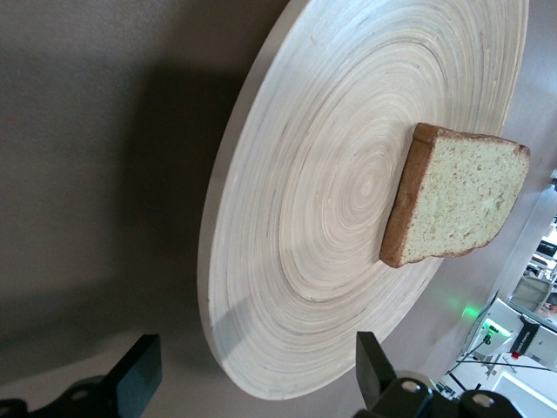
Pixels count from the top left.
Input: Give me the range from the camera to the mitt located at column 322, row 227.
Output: I don't see a mitt.
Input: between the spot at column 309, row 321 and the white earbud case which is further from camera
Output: I don't see the white earbud case anywhere in the frame.
Input: I need to know if the spot at column 172, row 146 is closer than 0.3 m to the camera. Return a boolean.
Output: True
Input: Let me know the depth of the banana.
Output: This photo doesn't show any banana.
